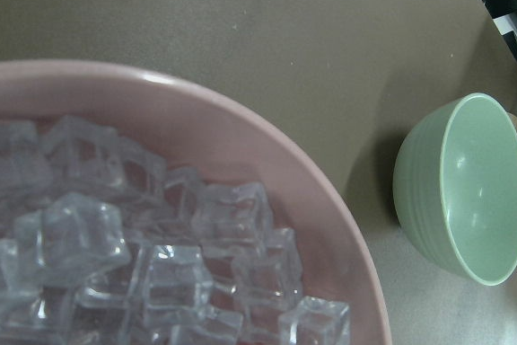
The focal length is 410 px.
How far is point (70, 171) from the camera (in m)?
0.124
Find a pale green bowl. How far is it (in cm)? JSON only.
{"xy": [460, 175], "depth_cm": 34.3}
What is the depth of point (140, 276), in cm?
14.6
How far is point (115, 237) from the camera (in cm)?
13.4
